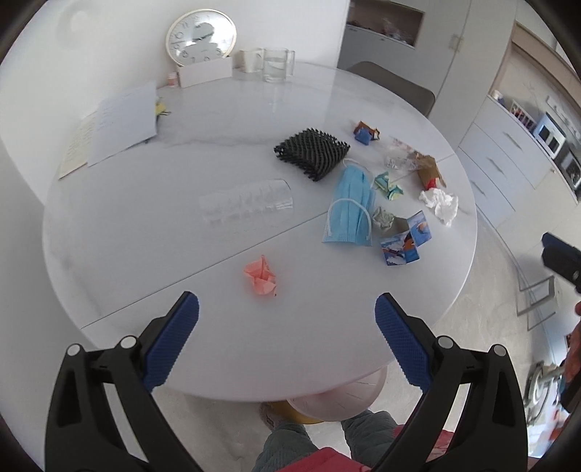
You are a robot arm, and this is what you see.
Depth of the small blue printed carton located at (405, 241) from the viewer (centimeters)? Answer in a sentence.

The distance from the camera to the small blue printed carton located at (405, 241) is 27.4 centimeters.

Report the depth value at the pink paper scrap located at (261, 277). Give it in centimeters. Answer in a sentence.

The estimated depth of the pink paper scrap located at (261, 277) from the camera is 25.9 centimeters.

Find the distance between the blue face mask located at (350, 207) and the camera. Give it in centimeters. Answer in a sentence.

The distance between the lens and the blue face mask located at (350, 207) is 31.2 centimeters.

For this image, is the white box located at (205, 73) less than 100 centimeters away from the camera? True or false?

true

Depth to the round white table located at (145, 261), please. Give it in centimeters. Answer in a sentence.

The round white table located at (145, 261) sits 27.3 centimeters from the camera.

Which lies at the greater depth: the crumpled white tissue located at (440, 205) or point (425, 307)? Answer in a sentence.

Between the crumpled white tissue located at (440, 205) and point (425, 307), the more distant from the lens is the crumpled white tissue located at (440, 205).

